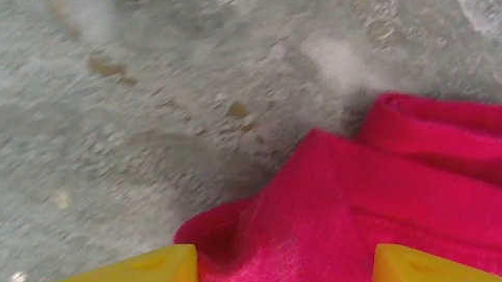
<question>Would pulling the red cloth at x=480, y=186 to the right bring it closer to the centre of the photo?</question>
<answer>No.</answer>
<question>Which side of centre, left or right, is the only one the part of the red cloth at x=480, y=186 is absent from?</question>
<answer>Left.</answer>
